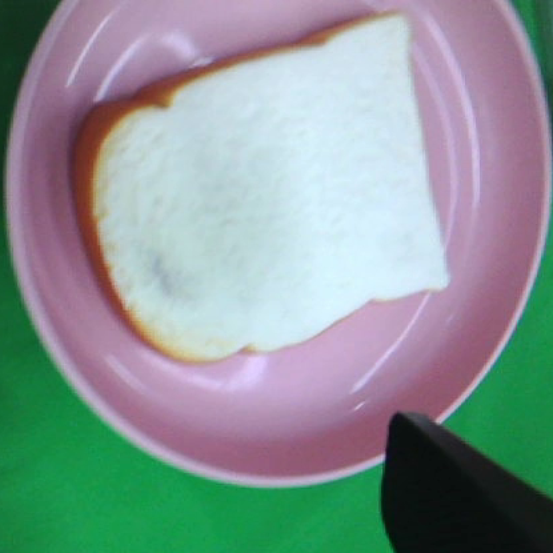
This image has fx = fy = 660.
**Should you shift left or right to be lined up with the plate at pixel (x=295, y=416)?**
The plate at pixel (x=295, y=416)? right.

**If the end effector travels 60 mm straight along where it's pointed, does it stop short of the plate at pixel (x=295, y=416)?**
yes

